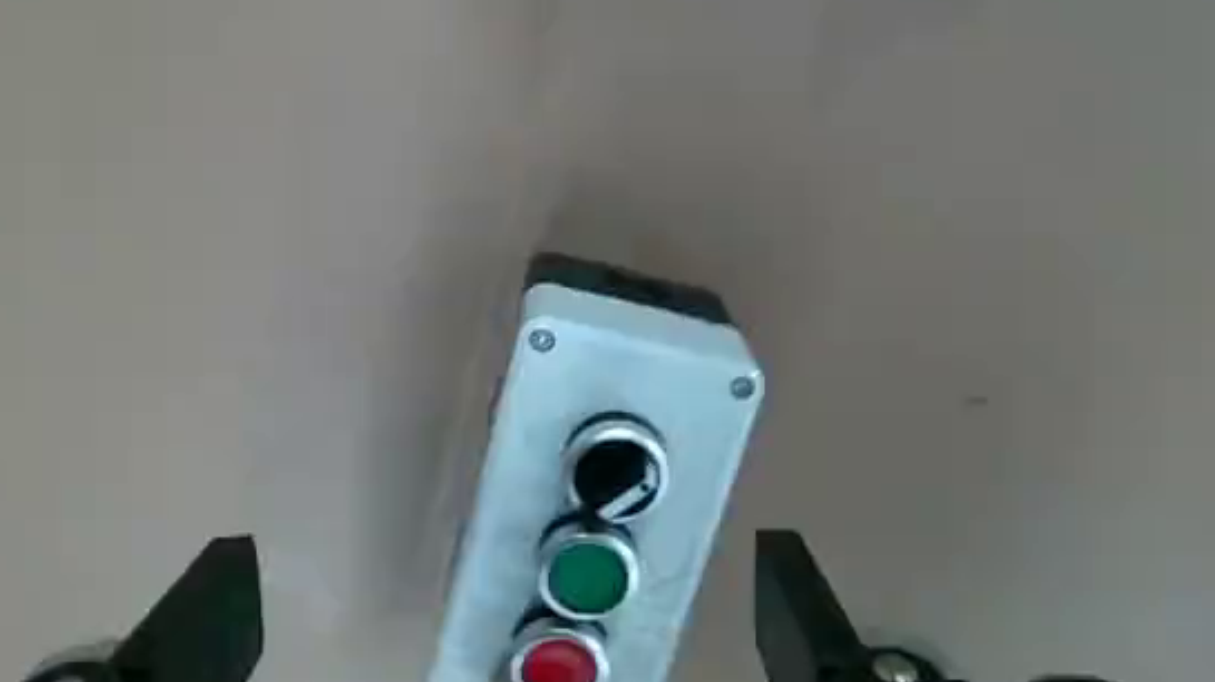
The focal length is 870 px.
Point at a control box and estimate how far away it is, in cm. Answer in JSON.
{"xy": [632, 388], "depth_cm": 23.8}
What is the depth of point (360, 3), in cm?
27.5
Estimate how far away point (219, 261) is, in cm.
29.8
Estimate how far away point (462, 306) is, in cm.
30.2
